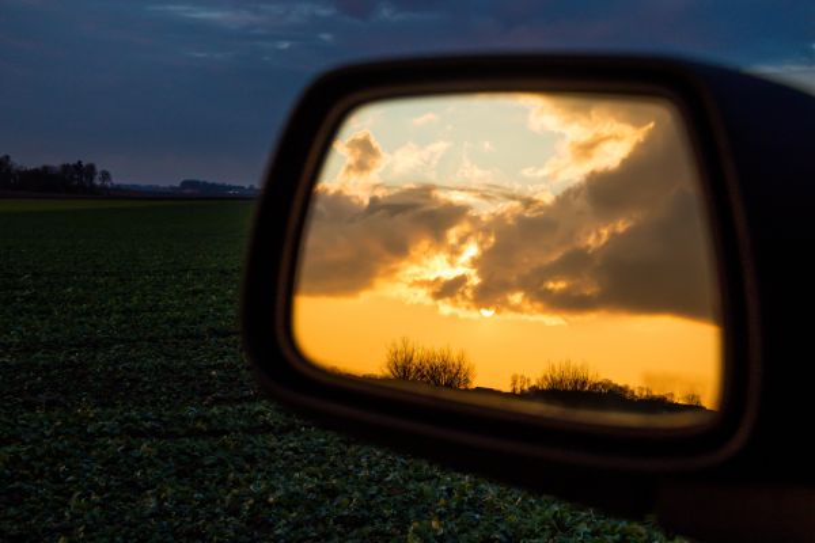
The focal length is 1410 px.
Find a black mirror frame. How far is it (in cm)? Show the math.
Pixel: (470, 422)
Endpoints: (258, 207), (755, 373)
Span in pixels = sqrt((755 - 258)^2 + (373 - 207)^2) = 524 px
Physical span ≈ 20.0 cm
Distance = focal length * physical span / span in pixels = 1410 * 20.0 / 524 = 53.8 cm
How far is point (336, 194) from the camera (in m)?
0.653
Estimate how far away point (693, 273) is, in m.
0.515
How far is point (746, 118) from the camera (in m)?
0.480
